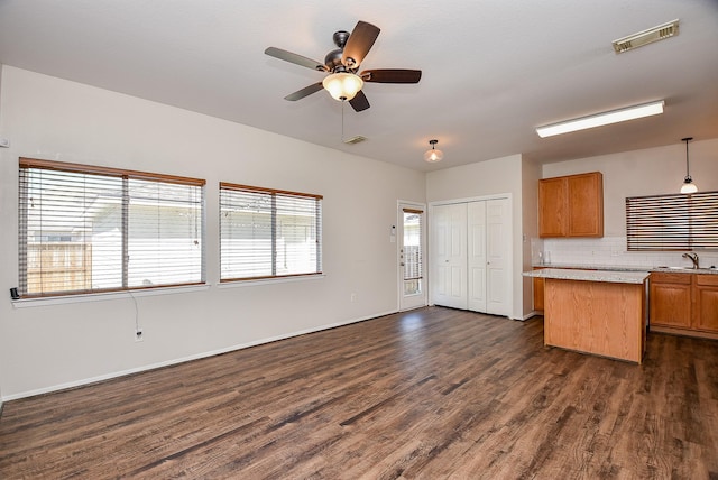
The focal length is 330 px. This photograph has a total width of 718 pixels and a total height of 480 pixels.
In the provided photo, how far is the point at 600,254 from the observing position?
5.73 meters

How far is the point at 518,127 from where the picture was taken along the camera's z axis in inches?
166

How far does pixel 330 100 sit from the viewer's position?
346 cm

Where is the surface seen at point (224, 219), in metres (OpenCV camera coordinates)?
(-1.65, -0.25, 4.05)

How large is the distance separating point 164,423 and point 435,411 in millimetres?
2055

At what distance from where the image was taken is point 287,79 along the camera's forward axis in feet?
9.86

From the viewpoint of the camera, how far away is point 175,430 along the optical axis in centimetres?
236

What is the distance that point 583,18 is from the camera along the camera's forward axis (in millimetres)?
2215

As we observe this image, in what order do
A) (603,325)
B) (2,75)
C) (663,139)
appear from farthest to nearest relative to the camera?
(663,139)
(603,325)
(2,75)

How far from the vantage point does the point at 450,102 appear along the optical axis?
3.50 m

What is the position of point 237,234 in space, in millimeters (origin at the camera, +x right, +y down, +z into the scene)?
(-1532, -64, 4152)

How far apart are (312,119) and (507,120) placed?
2362 mm

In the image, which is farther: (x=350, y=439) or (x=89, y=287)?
(x=89, y=287)

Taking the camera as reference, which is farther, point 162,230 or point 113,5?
point 162,230

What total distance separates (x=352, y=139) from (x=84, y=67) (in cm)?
270

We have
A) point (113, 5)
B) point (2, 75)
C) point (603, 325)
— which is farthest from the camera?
point (603, 325)

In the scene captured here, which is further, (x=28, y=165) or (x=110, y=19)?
(x=28, y=165)

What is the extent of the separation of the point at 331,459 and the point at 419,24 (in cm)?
291

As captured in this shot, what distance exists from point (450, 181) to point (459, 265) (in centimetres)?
165

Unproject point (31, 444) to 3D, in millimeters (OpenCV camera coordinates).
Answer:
(-2172, 1360, 2191)

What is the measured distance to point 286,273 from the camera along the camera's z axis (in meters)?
4.62

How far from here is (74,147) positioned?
121 inches

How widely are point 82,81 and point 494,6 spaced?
11.7 ft
